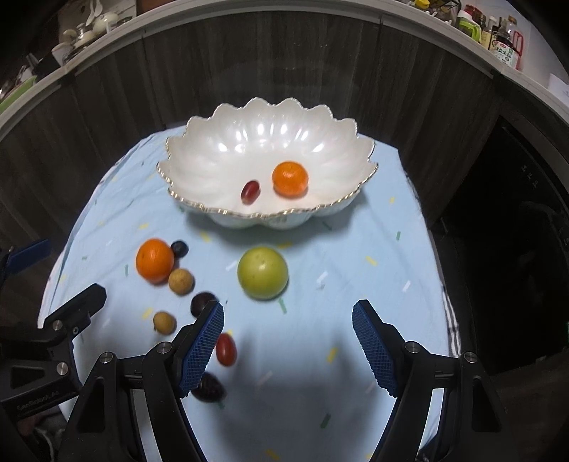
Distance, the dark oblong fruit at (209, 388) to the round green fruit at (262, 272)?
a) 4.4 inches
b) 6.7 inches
a)
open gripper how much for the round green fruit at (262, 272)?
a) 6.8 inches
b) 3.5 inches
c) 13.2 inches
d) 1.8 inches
d)
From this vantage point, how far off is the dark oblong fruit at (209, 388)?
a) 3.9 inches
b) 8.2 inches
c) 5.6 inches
c)
